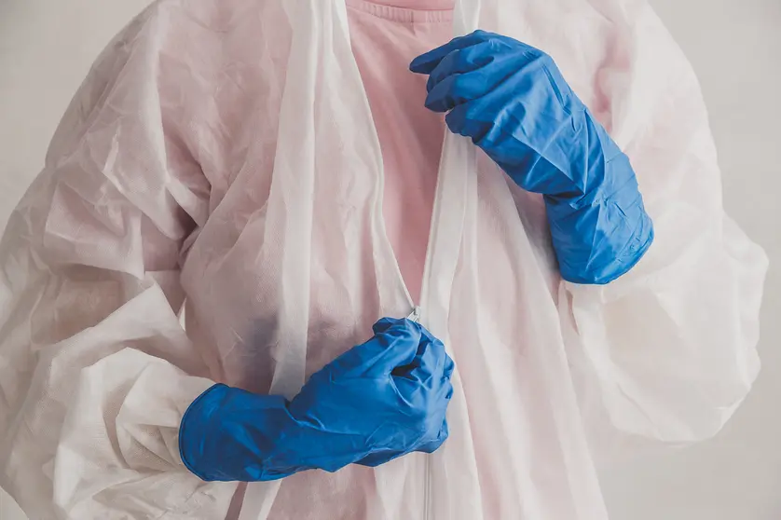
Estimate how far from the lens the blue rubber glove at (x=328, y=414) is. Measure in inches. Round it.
32 in
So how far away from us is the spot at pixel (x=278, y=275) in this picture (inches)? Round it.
34 in
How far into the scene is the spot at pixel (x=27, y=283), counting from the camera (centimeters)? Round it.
96 cm
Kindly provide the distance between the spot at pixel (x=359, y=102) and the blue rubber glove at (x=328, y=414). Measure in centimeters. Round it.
24 cm
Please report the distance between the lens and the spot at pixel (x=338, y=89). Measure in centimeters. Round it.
88 cm
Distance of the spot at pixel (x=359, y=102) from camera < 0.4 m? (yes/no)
no
